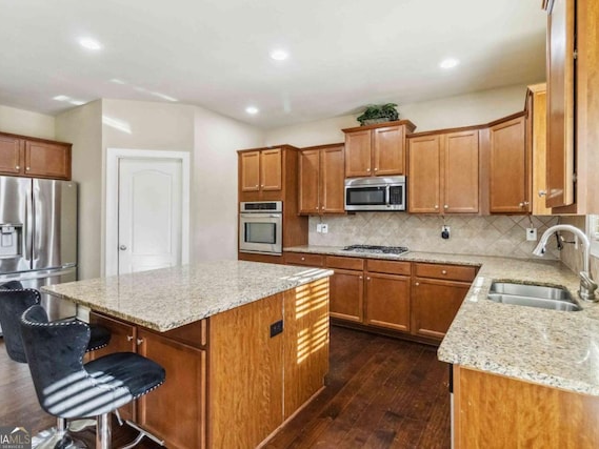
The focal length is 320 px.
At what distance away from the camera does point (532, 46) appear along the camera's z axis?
2538 mm

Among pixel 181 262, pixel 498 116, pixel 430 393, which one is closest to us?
pixel 430 393

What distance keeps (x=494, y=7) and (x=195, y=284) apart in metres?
2.61

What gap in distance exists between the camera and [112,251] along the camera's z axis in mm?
3823

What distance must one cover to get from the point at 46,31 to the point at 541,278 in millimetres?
3997

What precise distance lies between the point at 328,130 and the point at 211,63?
2.02 metres

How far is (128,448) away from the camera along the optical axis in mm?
1761

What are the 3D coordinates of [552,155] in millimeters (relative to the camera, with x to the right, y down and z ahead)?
(938, -258, 1191)

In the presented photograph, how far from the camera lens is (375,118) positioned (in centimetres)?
375

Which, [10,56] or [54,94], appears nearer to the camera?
[10,56]

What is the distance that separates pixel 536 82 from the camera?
316 cm

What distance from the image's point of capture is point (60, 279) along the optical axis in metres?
3.86

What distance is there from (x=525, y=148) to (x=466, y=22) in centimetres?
115

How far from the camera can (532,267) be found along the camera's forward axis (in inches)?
107

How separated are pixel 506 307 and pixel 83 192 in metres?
4.51

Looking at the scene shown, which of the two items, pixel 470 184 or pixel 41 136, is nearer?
pixel 470 184

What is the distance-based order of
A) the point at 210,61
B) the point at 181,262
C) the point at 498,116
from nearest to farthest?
1. the point at 210,61
2. the point at 498,116
3. the point at 181,262

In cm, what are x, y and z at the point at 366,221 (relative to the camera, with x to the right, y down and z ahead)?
(88, -4, 419)

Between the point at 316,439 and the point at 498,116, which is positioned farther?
the point at 498,116

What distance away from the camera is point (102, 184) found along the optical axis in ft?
12.4

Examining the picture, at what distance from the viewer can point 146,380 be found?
55.9 inches

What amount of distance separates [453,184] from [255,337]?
264 cm

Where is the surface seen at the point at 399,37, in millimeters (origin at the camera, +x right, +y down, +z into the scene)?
(759, -1424, 2442)
